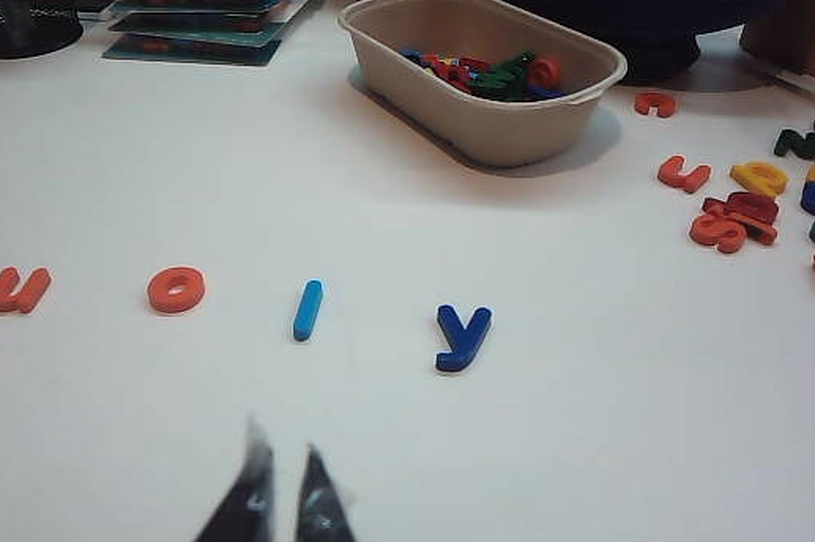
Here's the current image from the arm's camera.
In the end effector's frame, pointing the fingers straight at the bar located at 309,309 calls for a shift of 14 millimetres left and 122 millimetres down.
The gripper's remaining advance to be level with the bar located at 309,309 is 171 millimetres.
